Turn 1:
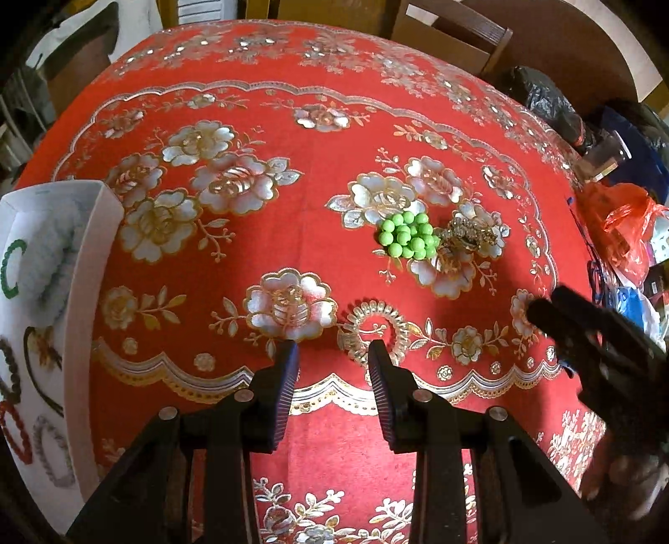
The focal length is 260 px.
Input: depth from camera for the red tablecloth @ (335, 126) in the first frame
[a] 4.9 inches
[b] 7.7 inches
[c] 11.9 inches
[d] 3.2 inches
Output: [b] 7.7 inches
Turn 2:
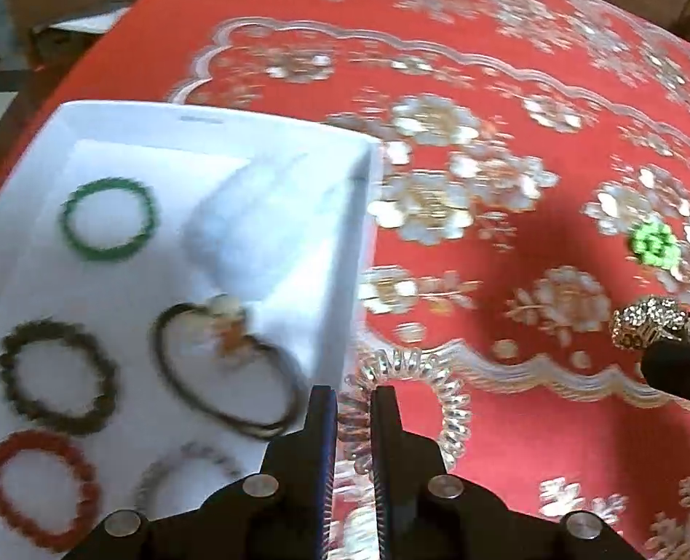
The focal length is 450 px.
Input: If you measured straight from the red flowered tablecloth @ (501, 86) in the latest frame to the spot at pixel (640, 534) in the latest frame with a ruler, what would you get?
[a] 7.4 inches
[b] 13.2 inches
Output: [b] 13.2 inches
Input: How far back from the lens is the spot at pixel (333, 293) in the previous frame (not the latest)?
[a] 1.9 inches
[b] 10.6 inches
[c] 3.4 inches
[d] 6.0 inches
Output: [d] 6.0 inches
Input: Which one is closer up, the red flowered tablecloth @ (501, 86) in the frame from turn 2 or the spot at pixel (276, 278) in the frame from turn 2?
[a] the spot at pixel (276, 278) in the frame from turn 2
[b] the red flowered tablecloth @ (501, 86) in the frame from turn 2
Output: [a] the spot at pixel (276, 278) in the frame from turn 2
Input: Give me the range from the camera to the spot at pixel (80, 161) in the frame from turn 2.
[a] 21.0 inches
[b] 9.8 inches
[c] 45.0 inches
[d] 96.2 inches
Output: [b] 9.8 inches
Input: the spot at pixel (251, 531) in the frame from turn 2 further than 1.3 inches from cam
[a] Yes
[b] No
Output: [a] Yes
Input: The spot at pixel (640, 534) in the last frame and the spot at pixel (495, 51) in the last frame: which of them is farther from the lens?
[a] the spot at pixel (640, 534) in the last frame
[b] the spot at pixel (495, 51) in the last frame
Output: [b] the spot at pixel (495, 51) in the last frame
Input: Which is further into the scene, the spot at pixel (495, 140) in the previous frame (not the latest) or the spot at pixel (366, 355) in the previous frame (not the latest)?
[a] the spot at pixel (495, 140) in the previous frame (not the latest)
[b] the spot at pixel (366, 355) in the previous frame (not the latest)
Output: [a] the spot at pixel (495, 140) in the previous frame (not the latest)
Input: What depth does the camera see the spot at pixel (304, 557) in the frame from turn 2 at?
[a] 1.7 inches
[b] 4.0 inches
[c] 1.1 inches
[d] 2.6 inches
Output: [d] 2.6 inches
